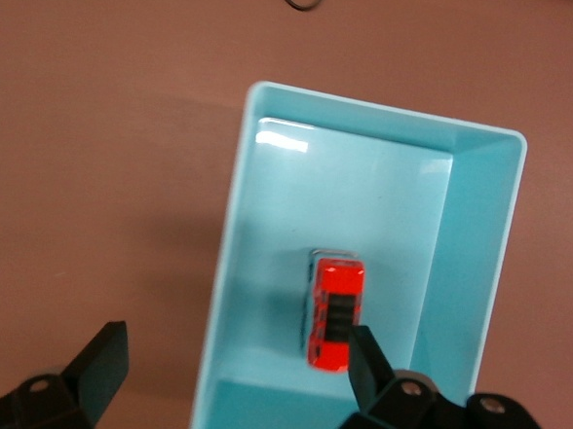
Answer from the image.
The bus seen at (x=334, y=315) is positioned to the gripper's right.
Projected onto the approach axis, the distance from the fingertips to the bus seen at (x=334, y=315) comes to 18.7 cm.
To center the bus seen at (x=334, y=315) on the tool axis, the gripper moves 7.8 cm right and 7.6 cm down.
